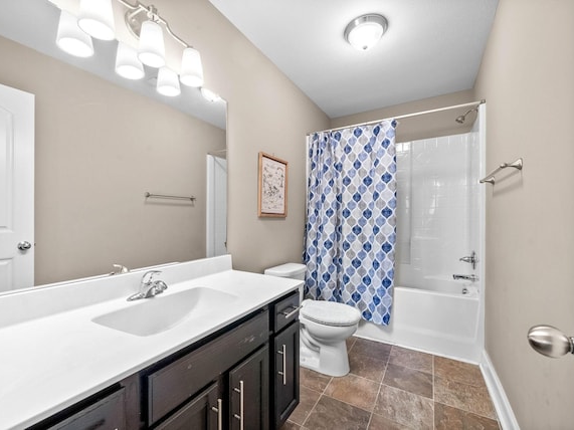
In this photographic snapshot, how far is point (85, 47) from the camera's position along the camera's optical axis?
39.9 inches

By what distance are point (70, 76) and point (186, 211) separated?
744mm

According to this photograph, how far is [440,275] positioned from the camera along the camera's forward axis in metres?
2.72

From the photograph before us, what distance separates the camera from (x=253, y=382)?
3.46ft

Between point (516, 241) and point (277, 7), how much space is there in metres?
1.87

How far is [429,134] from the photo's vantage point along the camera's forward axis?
2.86 m

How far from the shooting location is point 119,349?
68cm

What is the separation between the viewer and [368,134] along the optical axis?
242 cm

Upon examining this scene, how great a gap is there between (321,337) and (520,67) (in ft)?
6.01

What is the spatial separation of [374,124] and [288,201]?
1041 mm

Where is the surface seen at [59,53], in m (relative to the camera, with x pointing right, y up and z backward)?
(-0.84, 0.59, -0.95)

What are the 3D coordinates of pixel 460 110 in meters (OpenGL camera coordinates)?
(1.69, 1.03, -2.66)

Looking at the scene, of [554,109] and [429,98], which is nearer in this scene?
[554,109]

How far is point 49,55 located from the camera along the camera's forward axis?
0.92m

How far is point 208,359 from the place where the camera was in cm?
84

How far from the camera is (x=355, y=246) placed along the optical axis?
8.04 ft

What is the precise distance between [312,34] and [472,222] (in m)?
2.08

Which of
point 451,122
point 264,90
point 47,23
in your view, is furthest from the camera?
point 451,122

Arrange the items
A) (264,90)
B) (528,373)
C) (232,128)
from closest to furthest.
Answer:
(528,373) < (232,128) < (264,90)

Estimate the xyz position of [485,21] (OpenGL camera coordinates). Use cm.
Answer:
(129, 126, -178)

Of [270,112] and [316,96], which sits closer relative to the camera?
[270,112]

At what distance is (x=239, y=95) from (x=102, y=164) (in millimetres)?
1088

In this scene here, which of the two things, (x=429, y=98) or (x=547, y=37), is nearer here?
(x=547, y=37)
